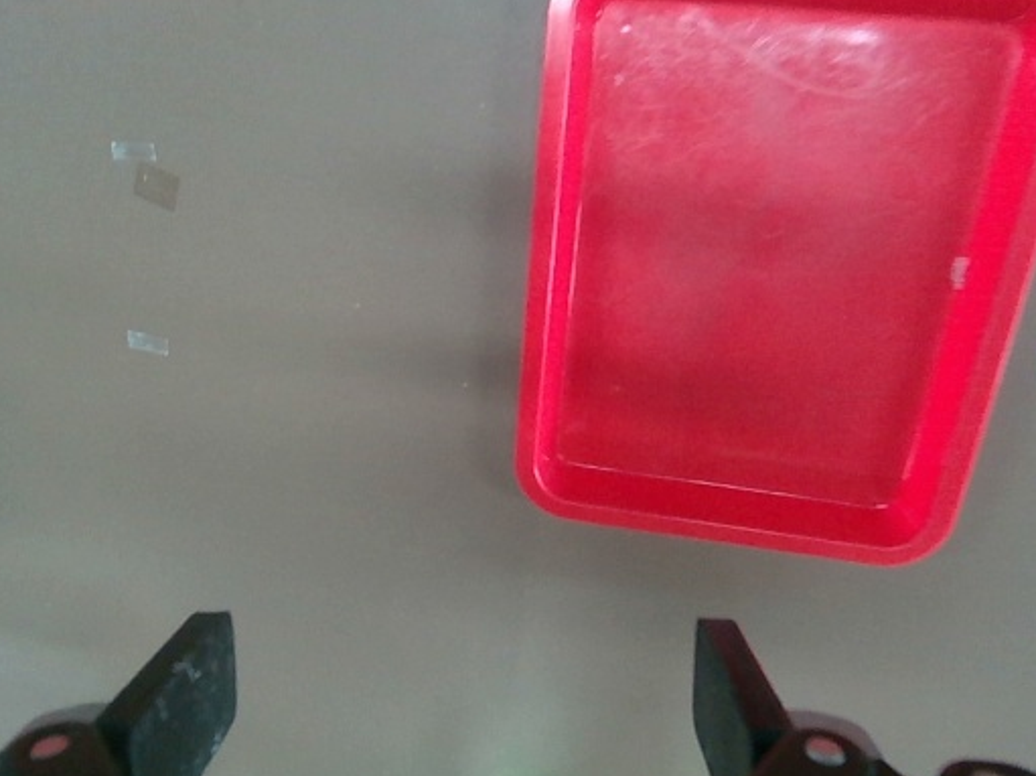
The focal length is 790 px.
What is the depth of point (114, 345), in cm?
55.2
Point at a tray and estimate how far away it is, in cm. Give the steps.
Pixel: (805, 148)
Opposite edges: (534, 232), (1033, 269)
Size in the image = sqrt((1033 - 534)**2 + (269 - 232)**2) = 500 px
Physical size ~ 26.4 cm
Depth = focal length * physical size / size in the image = 790 * 26.4 / 500 = 41.7 cm
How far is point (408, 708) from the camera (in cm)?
62.0
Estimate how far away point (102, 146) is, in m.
0.502
